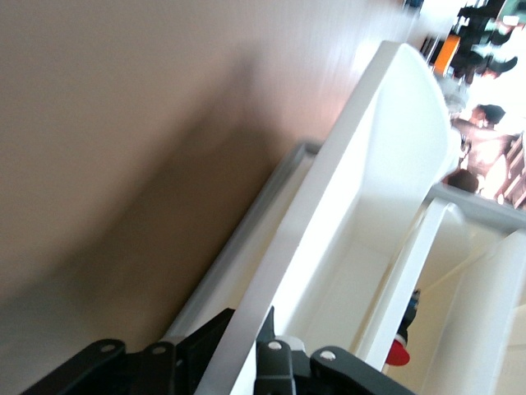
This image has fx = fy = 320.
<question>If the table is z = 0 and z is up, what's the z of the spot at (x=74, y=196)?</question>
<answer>0.000 metres</answer>
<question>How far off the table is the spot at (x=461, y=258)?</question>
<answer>0.198 metres</answer>
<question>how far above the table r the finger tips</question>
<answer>0.080 metres</answer>
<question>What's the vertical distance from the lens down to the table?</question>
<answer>0.121 metres</answer>
